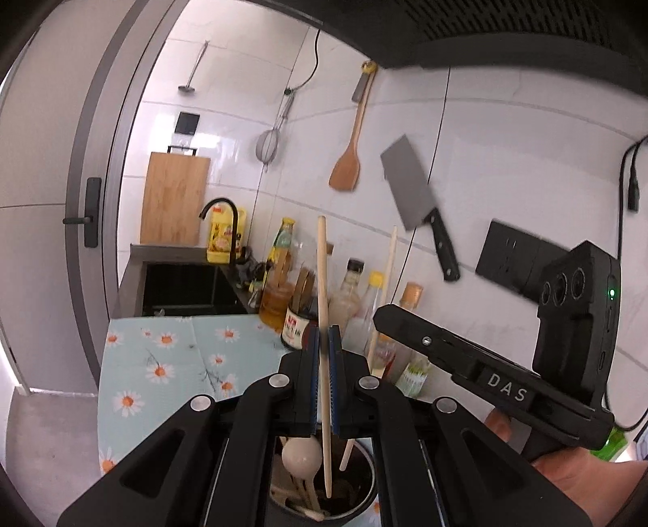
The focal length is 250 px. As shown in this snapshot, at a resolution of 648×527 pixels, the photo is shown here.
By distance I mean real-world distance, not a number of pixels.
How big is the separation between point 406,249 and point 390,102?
34.2cm

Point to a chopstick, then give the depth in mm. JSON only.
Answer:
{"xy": [323, 284], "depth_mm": 132}

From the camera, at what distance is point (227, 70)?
0.713 m

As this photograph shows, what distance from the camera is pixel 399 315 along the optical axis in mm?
151

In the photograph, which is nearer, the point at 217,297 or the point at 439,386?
the point at 439,386

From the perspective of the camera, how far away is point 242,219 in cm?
98.2

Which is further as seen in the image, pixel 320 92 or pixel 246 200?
pixel 246 200

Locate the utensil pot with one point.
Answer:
(365, 487)

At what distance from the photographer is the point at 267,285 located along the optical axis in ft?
2.080

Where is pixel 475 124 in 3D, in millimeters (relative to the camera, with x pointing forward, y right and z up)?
(318, 257, 252)

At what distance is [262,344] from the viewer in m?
0.558

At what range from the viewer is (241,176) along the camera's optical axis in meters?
0.961

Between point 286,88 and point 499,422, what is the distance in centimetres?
121.6

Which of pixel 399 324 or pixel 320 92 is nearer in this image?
pixel 399 324

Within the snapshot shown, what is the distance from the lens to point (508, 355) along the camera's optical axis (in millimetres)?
287

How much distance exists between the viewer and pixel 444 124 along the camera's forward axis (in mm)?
366

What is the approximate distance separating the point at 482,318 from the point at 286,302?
1.447ft

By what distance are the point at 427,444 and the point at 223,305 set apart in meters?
0.949

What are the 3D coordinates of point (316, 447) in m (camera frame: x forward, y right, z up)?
(0.187, -0.008, -0.160)
